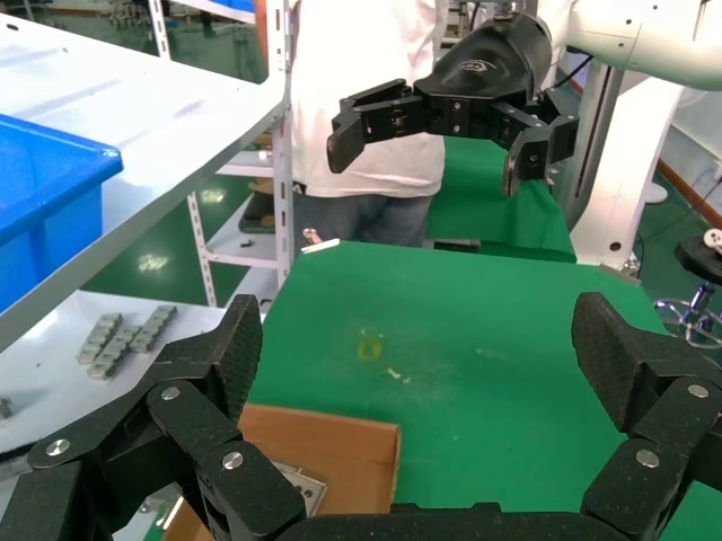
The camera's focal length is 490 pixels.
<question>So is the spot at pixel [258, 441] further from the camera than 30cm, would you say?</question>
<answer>Yes.</answer>
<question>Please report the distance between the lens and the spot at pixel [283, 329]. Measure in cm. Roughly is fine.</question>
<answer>71</answer>
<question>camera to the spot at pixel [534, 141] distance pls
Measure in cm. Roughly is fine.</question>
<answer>25</answer>
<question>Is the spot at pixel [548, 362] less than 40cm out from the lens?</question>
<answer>No.</answer>
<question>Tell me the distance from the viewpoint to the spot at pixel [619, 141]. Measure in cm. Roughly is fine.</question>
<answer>168</answer>
